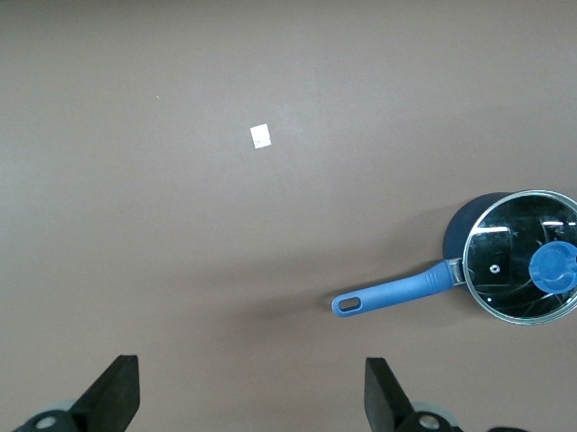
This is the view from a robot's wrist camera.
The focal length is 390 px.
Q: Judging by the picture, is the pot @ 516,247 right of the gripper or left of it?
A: right
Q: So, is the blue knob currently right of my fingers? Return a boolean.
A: true
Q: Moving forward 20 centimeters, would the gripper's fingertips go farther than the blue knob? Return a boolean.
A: false
